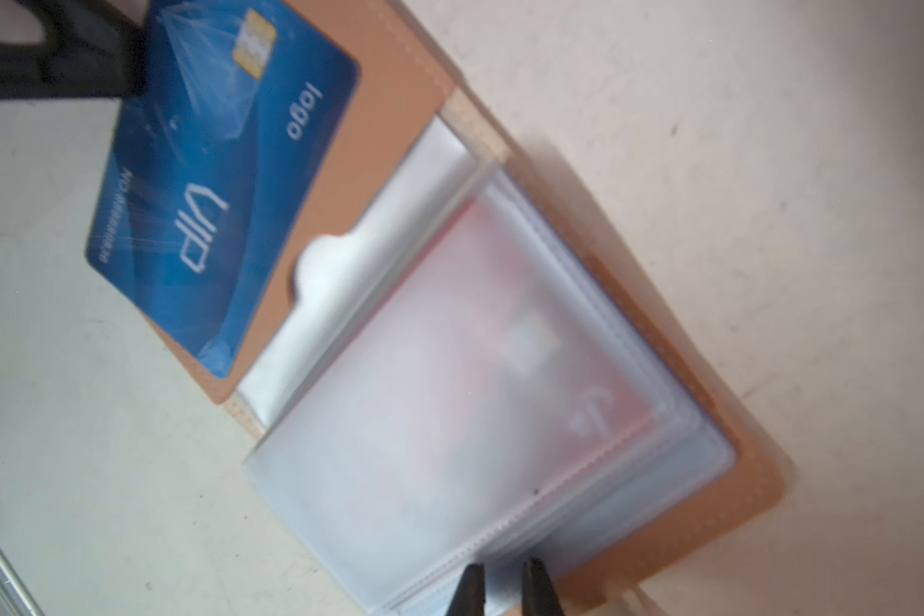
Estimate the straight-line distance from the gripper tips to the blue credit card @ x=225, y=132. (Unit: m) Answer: 0.119
